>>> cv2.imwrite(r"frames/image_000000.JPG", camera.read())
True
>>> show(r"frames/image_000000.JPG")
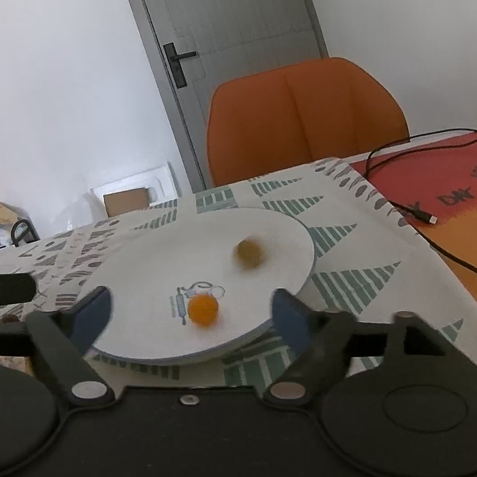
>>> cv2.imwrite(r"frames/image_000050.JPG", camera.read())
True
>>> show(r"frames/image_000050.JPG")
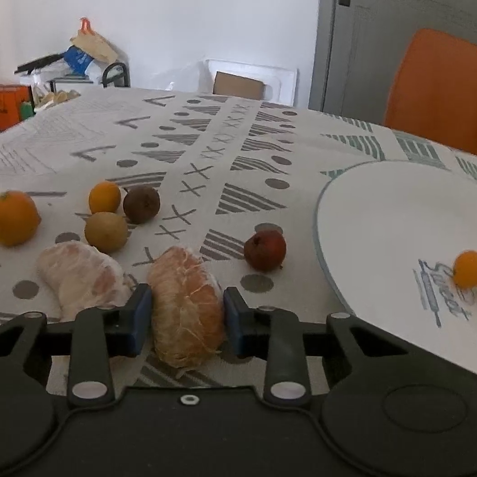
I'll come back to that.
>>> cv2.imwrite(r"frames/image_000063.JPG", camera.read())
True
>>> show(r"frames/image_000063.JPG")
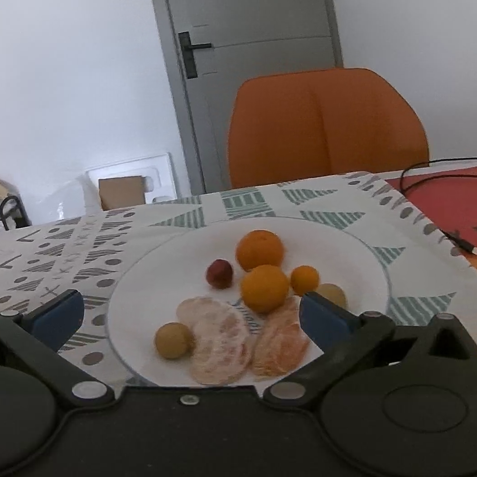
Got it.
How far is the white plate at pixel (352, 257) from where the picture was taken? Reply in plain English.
Close to 24.6 cm.
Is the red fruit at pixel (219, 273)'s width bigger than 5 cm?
nope
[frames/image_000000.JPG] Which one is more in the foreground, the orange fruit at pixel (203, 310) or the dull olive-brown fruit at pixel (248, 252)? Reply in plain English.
Pretty sure it's the orange fruit.
